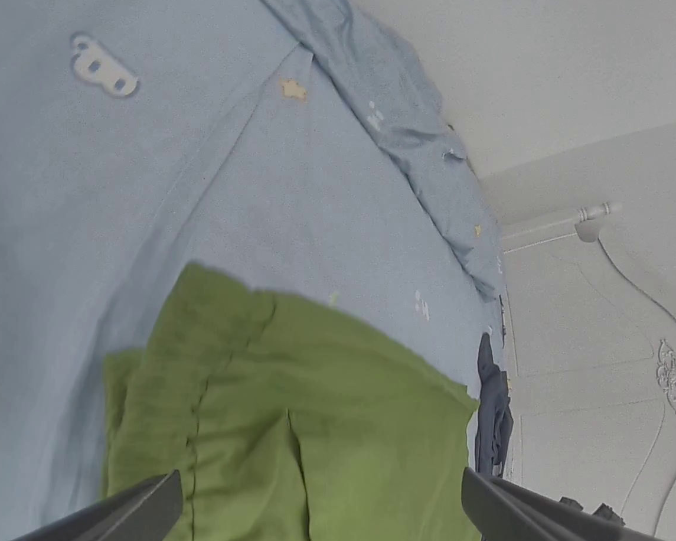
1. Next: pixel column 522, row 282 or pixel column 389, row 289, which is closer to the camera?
pixel column 389, row 289
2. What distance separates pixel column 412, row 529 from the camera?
20.9 cm
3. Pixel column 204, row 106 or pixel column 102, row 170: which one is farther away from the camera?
pixel column 204, row 106
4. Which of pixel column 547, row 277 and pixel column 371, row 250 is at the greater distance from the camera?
pixel column 547, row 277
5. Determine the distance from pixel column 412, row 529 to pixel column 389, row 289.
24.7 cm
